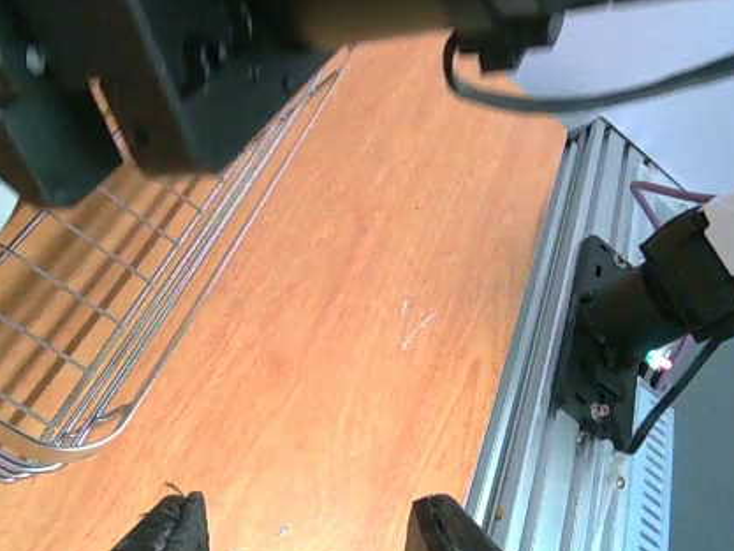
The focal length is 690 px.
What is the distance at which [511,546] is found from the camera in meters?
0.42

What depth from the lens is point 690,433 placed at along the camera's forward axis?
578 millimetres

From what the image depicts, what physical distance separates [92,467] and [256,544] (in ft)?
0.29

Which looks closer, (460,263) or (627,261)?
(460,263)

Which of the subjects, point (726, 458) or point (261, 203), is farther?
point (726, 458)

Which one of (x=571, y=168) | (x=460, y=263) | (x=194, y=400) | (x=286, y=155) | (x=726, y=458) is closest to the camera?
(x=194, y=400)

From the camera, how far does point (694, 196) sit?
2.660 feet

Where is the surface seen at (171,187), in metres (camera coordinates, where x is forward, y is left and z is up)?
(0.407, 0.118, 0.053)

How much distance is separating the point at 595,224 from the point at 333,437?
0.39 m

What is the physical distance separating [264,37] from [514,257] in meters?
0.48

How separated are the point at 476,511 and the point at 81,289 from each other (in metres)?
0.27

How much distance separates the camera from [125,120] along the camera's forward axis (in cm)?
10.3

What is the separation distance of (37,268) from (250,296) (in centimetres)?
12.0

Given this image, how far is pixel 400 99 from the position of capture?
594 mm

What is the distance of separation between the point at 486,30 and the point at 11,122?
76 millimetres

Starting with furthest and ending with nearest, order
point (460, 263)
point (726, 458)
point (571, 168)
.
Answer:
point (571, 168), point (726, 458), point (460, 263)

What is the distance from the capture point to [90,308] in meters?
0.34

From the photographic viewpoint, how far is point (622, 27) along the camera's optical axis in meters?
0.72

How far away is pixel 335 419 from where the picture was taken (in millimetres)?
393

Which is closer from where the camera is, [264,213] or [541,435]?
[264,213]

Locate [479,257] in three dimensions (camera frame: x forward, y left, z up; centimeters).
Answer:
(54.7, -8.6, 1.3)

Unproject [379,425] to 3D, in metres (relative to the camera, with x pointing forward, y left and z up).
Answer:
(0.409, -0.007, -0.089)

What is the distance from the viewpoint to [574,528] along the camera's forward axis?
455mm
